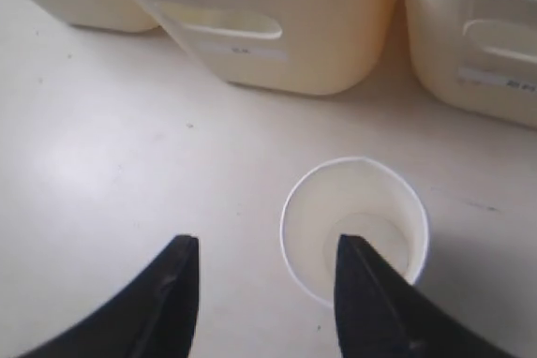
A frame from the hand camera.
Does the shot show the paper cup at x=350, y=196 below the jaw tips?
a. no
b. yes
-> a
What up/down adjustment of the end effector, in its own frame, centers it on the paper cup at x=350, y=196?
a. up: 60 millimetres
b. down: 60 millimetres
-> b
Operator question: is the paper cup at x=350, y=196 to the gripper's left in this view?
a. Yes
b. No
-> b
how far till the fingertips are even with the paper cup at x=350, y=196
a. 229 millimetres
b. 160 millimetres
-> b
